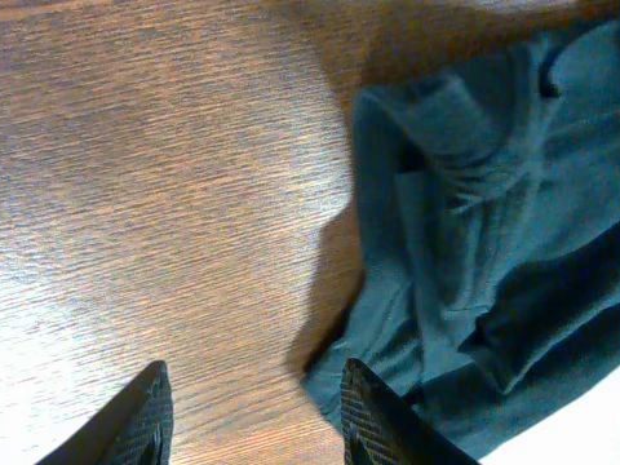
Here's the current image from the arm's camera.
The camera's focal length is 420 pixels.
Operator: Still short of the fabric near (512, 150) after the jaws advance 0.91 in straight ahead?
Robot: yep
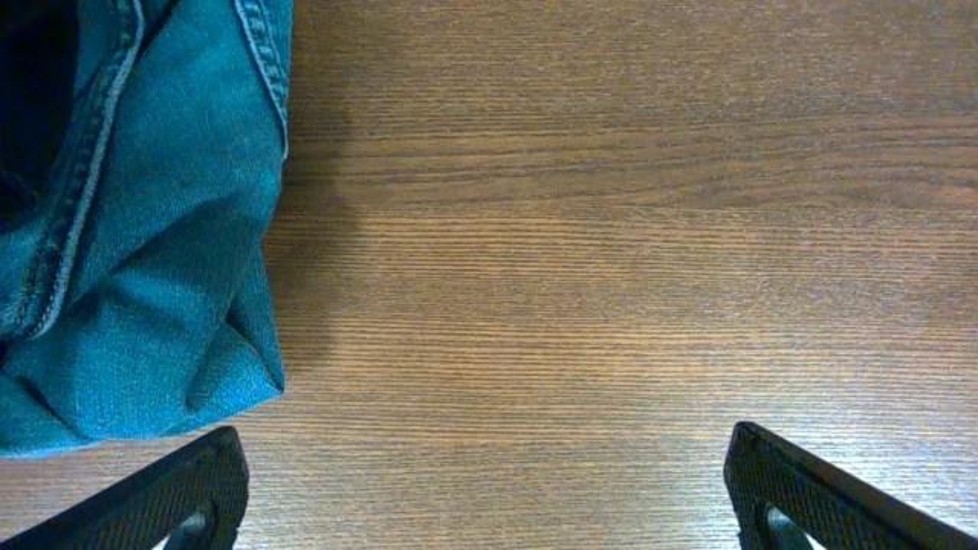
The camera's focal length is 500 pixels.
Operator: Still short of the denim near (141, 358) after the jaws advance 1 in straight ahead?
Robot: yep
